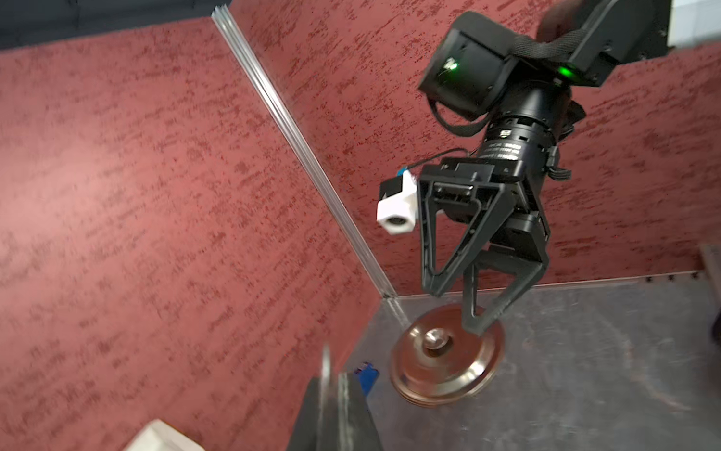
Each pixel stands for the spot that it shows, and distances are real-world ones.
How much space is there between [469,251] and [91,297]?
641mm

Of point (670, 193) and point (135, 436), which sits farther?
point (670, 193)

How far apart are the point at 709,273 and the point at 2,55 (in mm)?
1247

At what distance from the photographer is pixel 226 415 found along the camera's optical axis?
0.685 m

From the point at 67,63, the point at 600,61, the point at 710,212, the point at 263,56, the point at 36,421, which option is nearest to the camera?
the point at 600,61

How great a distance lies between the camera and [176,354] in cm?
63.2

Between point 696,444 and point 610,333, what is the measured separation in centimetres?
17.8

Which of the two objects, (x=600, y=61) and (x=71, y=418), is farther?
(x=71, y=418)

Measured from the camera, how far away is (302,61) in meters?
0.809

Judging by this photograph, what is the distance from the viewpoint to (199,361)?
0.662m

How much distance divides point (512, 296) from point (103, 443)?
0.675 meters

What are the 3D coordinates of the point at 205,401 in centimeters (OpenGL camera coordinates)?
(-31.9, -33.5, -65.8)

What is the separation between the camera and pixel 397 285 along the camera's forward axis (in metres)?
1.097

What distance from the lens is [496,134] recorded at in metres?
0.275

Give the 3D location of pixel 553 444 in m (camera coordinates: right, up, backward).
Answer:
(0.274, -0.293, -0.509)

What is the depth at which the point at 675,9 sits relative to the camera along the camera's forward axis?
9.33 inches

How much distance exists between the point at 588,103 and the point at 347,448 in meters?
0.707

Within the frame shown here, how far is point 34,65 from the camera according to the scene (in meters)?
0.521

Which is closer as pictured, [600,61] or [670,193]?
[600,61]

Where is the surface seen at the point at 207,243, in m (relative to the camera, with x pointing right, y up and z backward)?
(-0.348, -0.036, -0.710)

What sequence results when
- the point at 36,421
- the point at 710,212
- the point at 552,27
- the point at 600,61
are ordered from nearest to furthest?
the point at 600,61
the point at 552,27
the point at 36,421
the point at 710,212

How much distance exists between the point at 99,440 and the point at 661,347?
90.7cm

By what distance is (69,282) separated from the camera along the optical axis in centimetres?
52.0
